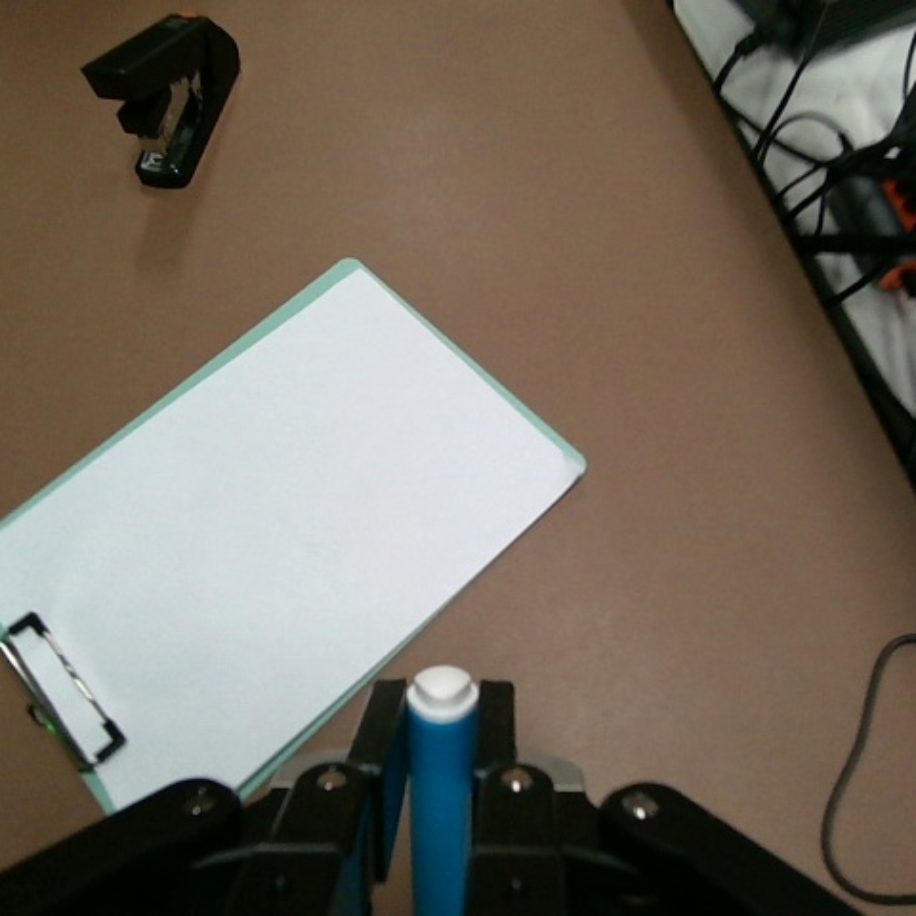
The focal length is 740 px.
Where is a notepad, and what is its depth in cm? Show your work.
Pixel: (226, 571)
Edges: (54, 711), (488, 377)
Size in pixels = √((488 - 54)² + (711 - 377)²) = 548 px
Physical size ≈ 30.0 cm
Distance = focal length × physical size / size in pixels = 740 × 30.0 / 548 = 40.5 cm
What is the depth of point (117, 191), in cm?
53.7
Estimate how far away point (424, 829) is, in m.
0.151
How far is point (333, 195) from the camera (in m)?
0.526
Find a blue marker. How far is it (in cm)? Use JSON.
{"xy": [441, 697], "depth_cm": 14.7}
